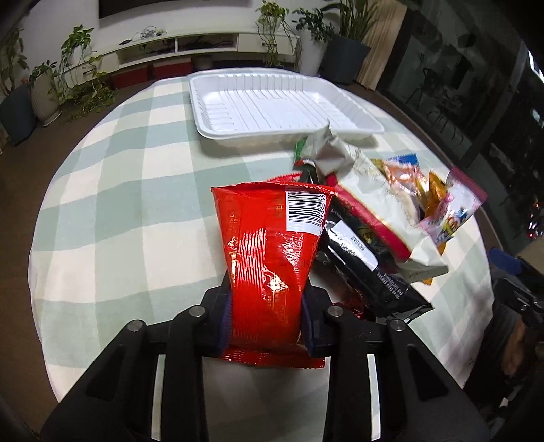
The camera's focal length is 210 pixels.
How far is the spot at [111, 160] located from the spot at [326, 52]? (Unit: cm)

237.1 centimetres

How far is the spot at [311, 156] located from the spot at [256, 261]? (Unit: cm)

10.6 centimetres

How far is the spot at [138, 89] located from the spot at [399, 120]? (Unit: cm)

260.9 centimetres

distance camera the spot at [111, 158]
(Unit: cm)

21.1 centimetres

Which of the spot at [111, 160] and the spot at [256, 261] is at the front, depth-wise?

The spot at [256, 261]

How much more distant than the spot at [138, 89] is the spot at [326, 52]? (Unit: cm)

30.9 centimetres

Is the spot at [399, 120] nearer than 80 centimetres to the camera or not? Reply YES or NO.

NO

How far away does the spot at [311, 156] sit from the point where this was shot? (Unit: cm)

16.8 centimetres

